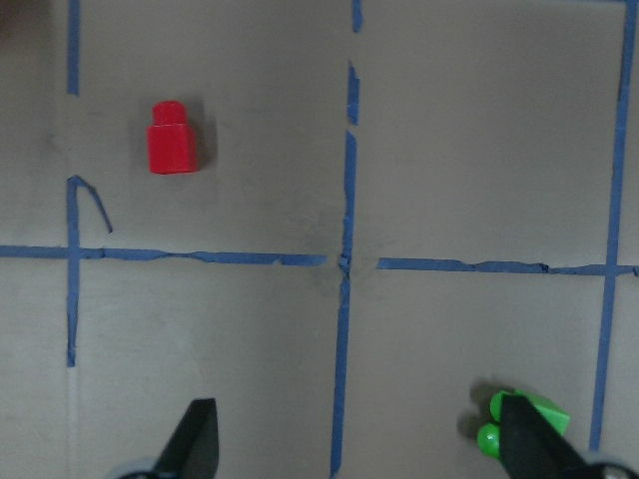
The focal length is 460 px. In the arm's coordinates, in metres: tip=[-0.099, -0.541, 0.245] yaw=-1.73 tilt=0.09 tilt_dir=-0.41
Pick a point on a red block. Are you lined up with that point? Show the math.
Red block: at (170, 135)
Spot straight below the gripper: (330, 297)
Offset right in the image ~ -0.125 m
Offset up in the image ~ 0.139 m
Image right, in the arm's axes = (cos(yaw), sin(yaw)) = (cos(-1.73), sin(-1.73)) = (-0.159, -0.987)
Image up, in the arm's axes = (-sin(yaw), cos(yaw)) = (0.987, -0.159)
Move = offset right * image right + offset up * image up = -0.125 * (-0.159, -0.987) + 0.139 * (0.987, -0.159) = (0.157, 0.101) m
Goal = tip + move = (-0.099, -0.541) + (0.157, 0.101) = (0.058, -0.440) m
Length of the move = sqrt(0.157**2 + 0.101**2) = 0.187 m
Lined up (within 0.02 m)? 0.187 >= 0.02, so no
